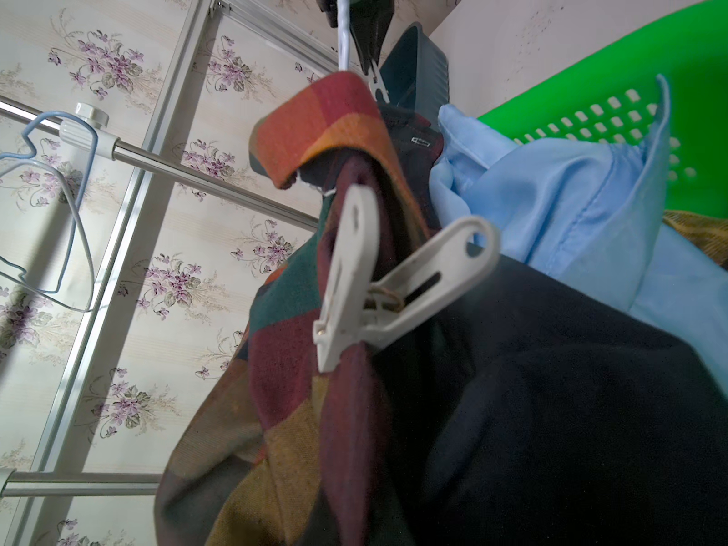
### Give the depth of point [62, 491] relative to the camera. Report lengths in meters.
It's roughly 0.333 m from the lens.

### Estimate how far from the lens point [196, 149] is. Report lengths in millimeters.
615 mm from the camera.

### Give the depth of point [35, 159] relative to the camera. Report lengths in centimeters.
Roughly 50.7 cm from the viewpoint.

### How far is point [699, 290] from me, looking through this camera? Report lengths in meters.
Approximately 0.127 m.

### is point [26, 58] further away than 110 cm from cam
no

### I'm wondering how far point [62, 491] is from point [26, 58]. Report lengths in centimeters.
Around 64.0 cm.

